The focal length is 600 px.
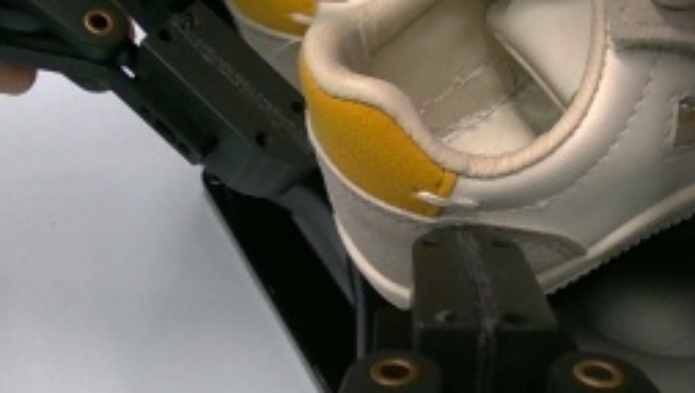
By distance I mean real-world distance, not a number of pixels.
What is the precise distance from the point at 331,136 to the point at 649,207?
0.069 metres

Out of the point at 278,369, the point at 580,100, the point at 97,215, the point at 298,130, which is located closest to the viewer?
the point at 580,100

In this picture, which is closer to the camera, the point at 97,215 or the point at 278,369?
the point at 278,369

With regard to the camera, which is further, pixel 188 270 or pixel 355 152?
pixel 188 270

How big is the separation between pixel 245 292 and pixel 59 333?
8.2 centimetres

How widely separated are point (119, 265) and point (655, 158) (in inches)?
9.91

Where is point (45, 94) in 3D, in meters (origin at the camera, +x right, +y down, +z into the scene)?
(-0.180, -0.060, 0.378)

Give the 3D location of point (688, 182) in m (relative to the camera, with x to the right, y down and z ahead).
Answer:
(0.072, -0.003, 0.121)

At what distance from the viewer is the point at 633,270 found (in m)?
0.142

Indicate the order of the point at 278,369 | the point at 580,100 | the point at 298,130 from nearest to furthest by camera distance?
the point at 580,100 < the point at 298,130 < the point at 278,369

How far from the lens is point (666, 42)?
0.333 feet

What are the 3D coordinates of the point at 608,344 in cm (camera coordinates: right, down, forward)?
(6.3, 3.6, 13.8)

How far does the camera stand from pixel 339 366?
24.5 cm

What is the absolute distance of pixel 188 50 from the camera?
0.131m

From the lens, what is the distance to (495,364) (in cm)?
7.3

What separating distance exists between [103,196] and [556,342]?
0.295 m

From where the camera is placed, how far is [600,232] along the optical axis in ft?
0.379

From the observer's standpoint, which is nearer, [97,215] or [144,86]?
[144,86]

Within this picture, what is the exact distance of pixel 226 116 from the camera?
0.128 metres

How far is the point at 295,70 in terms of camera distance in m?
0.149

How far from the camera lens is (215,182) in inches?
12.30

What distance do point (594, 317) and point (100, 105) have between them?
1.045ft
